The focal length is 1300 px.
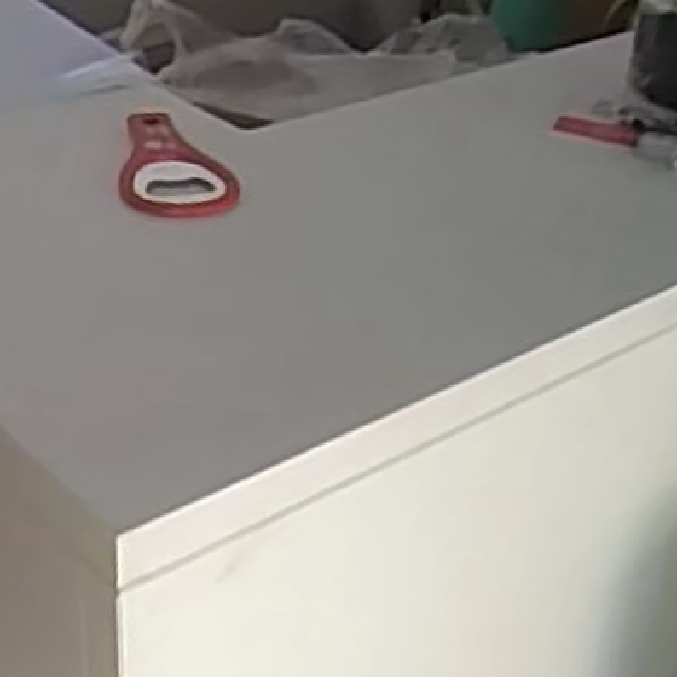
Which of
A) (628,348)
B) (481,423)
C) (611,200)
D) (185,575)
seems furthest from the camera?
(611,200)

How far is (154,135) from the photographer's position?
21.82 inches

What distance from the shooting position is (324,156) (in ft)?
1.863

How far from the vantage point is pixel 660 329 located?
487 millimetres

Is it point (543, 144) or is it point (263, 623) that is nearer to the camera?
point (263, 623)

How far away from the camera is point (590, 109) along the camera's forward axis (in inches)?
24.79

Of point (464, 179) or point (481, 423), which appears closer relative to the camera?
point (481, 423)

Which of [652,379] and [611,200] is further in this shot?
[611,200]

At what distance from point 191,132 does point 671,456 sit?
0.244 m

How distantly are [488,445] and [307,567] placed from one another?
0.267 feet

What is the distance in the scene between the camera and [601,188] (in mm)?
561

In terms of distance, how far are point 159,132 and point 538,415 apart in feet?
0.688

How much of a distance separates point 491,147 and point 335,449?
0.781 feet

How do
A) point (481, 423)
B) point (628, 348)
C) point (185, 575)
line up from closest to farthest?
1. point (185, 575)
2. point (481, 423)
3. point (628, 348)

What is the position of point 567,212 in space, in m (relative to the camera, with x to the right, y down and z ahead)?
(0.094, -0.051, 0.542)

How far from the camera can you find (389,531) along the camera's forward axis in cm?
42.0

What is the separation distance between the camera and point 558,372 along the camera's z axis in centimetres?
45.0

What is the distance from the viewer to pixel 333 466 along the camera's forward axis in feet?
1.256

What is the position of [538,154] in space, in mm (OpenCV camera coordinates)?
(87, -80, 576)

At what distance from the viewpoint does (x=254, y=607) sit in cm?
38.8

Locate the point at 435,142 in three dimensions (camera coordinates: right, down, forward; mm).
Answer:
(43, -86, 582)
